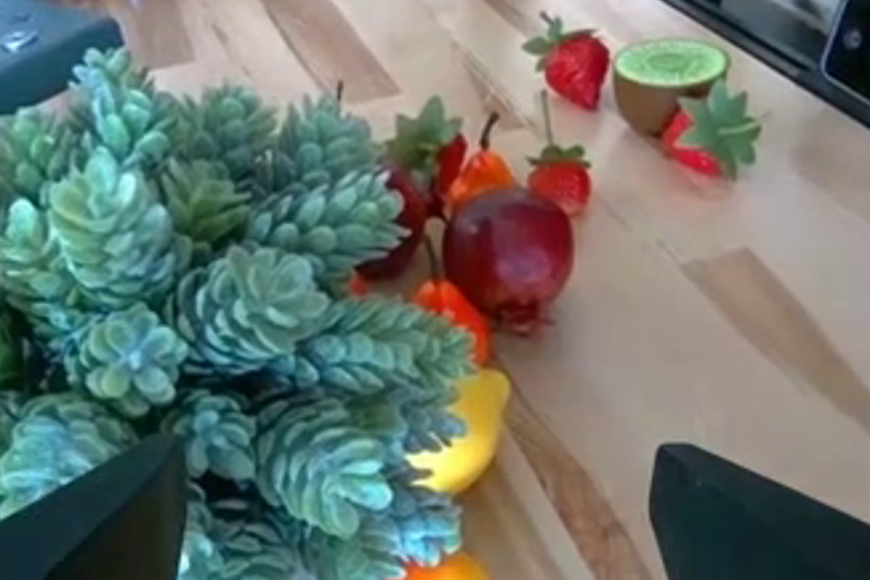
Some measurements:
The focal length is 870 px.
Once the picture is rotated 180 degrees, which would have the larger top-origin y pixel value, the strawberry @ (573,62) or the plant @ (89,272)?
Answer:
the strawberry
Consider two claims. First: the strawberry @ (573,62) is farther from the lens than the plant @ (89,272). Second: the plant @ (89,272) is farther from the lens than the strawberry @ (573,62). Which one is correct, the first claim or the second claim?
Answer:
the first claim
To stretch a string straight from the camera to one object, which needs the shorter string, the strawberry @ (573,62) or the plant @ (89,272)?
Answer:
the plant
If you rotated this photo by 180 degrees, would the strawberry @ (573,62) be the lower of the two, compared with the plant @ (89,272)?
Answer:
yes
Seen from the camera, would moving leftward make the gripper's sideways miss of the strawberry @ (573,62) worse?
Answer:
yes
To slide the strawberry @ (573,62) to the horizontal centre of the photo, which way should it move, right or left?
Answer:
left
